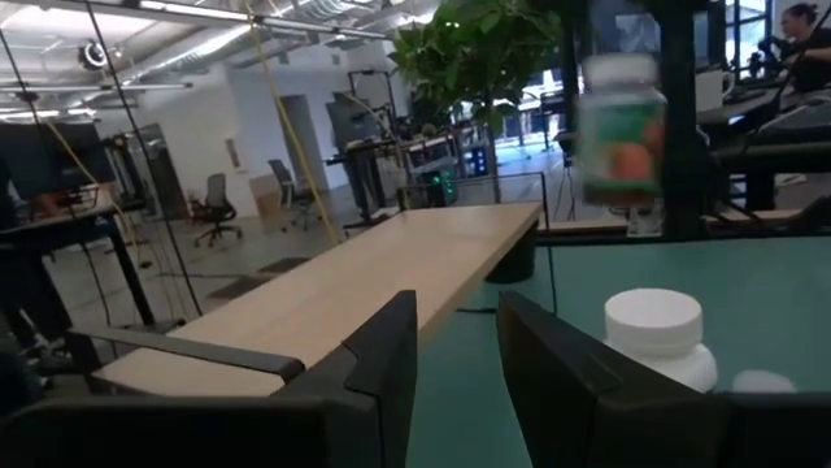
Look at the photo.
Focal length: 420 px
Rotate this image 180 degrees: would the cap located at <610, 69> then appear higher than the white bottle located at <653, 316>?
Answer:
No.
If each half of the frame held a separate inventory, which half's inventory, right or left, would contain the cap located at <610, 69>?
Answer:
Right.
